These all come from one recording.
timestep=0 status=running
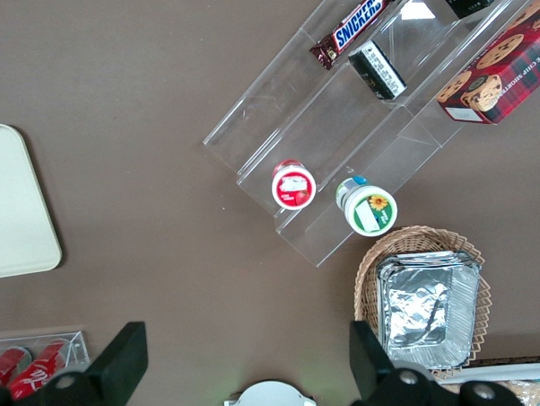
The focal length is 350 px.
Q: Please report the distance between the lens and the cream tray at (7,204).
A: 608 mm
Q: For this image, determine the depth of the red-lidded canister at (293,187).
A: 430 mm
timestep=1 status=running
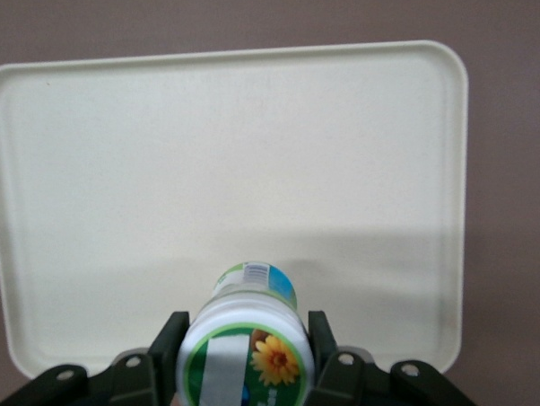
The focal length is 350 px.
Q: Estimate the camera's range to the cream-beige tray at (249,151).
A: 281 mm
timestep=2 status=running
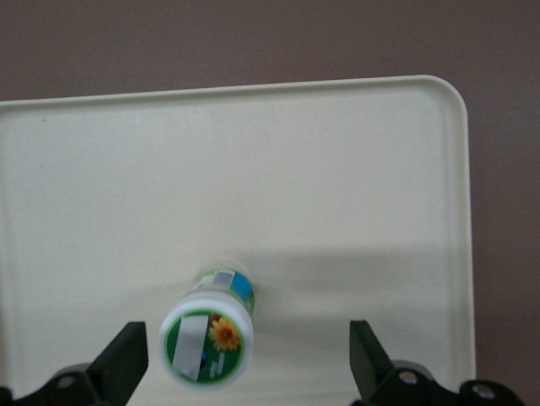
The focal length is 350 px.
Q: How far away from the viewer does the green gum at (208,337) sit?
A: 187 mm
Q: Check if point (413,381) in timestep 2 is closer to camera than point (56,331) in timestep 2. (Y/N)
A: Y
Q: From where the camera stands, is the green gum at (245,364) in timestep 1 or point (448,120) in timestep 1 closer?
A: the green gum at (245,364) in timestep 1
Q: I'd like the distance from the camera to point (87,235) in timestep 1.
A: 296 mm
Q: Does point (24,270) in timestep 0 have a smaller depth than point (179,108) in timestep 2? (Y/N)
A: N
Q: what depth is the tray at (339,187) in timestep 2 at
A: 277 mm
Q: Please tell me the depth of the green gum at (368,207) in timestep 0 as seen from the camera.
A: 373 mm
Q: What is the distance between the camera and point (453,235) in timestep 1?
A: 278 mm
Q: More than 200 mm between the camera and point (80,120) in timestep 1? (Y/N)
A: Y
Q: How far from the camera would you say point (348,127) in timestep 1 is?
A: 274 mm
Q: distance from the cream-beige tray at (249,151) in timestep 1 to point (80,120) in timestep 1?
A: 142 mm
